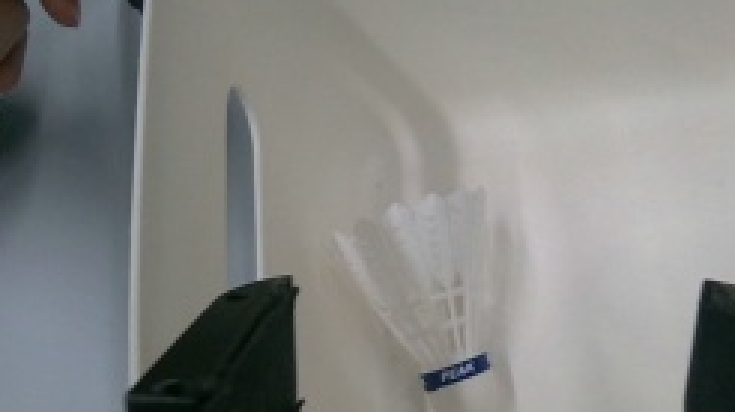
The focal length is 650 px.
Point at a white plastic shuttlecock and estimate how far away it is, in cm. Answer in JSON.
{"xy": [413, 255], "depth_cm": 22.3}
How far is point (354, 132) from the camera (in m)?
0.265
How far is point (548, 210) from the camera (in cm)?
27.2
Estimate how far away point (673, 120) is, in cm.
27.8
